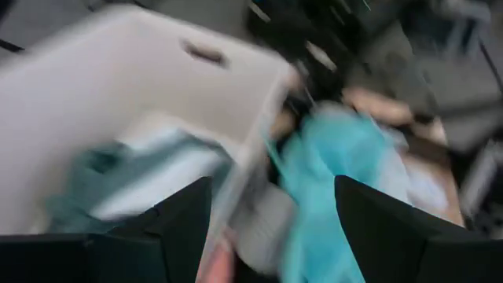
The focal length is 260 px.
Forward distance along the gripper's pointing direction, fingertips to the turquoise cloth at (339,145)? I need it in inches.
10.3in
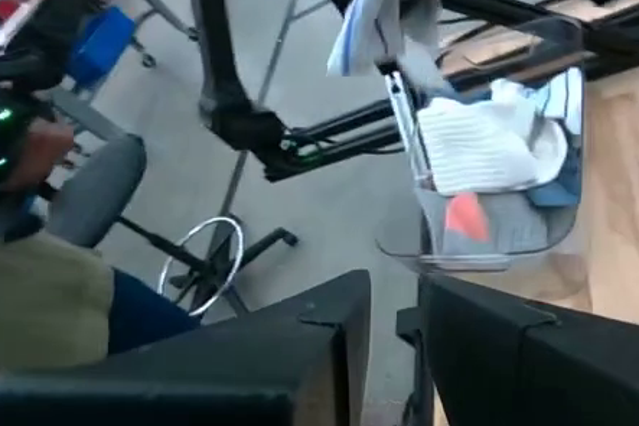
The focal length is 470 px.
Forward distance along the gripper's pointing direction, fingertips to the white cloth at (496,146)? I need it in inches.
12.1in
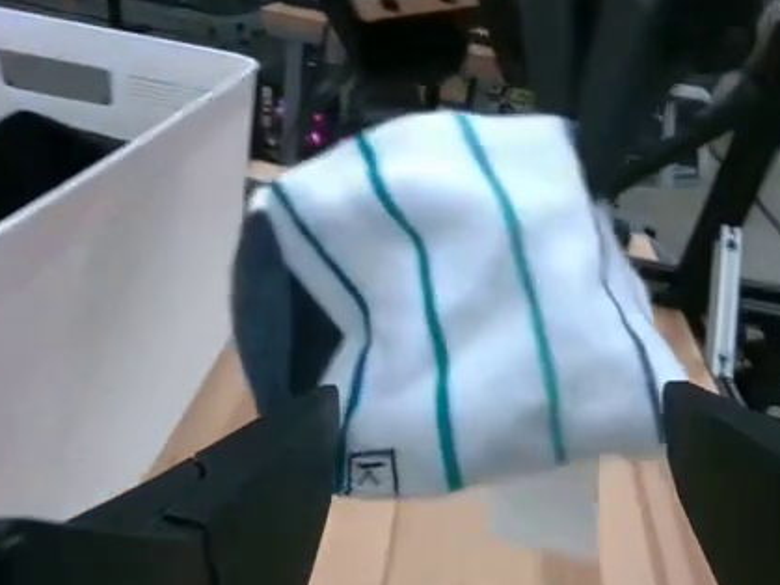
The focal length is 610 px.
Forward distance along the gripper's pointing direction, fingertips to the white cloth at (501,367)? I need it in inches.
0.4in
